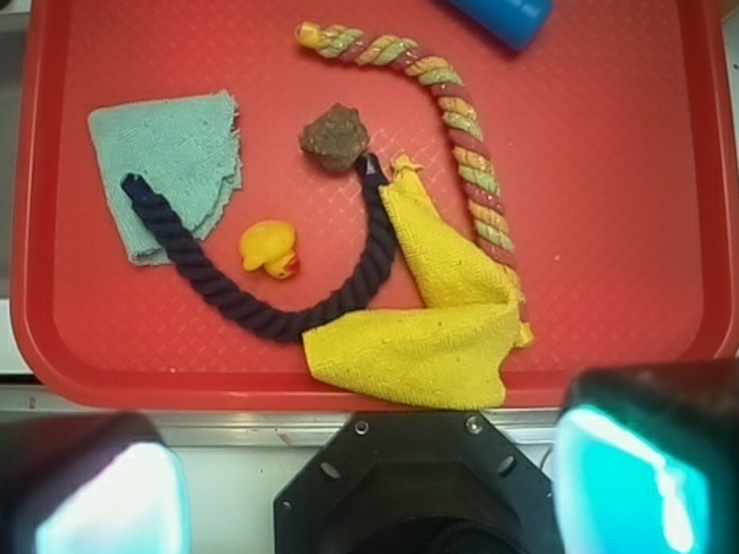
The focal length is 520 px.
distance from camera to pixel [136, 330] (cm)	29.1
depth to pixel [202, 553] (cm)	29.0
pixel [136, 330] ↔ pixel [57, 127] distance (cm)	13.0
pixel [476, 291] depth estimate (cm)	26.3
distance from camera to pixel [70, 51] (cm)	30.0
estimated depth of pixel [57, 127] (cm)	29.7
